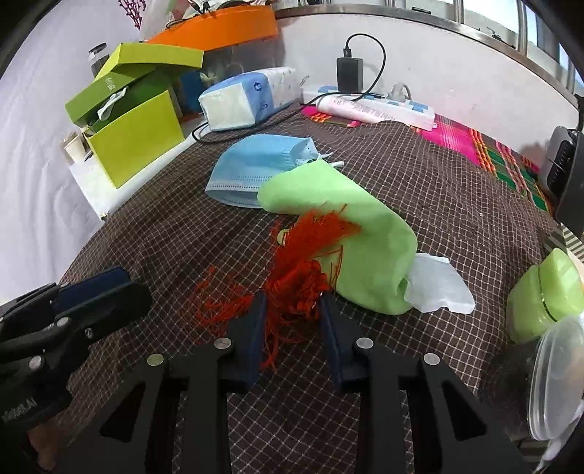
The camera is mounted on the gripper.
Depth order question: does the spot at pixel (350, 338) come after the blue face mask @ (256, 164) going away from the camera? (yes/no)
no
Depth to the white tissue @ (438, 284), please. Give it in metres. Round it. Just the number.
0.11
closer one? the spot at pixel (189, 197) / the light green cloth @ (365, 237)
light green cloth @ (365, 237)
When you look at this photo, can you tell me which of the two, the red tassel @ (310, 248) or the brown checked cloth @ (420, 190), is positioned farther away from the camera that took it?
brown checked cloth
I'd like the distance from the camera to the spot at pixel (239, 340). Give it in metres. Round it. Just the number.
0.08
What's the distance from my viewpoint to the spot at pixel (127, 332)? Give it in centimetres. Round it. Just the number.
12
